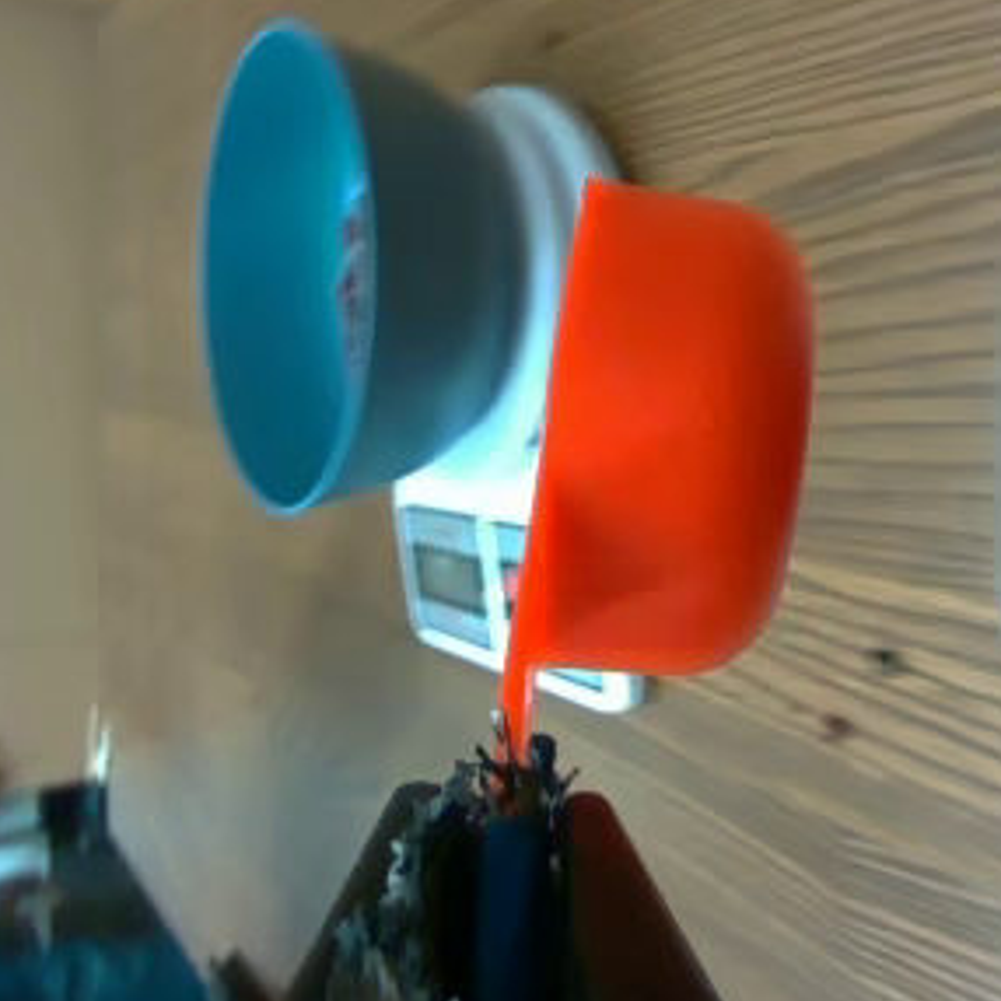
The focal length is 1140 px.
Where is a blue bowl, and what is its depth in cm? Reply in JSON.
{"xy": [316, 344], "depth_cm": 47.2}
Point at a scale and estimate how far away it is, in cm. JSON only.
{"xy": [463, 502], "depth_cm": 44.6}
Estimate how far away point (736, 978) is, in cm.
35.4
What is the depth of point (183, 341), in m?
0.852
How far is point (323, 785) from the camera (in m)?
0.642
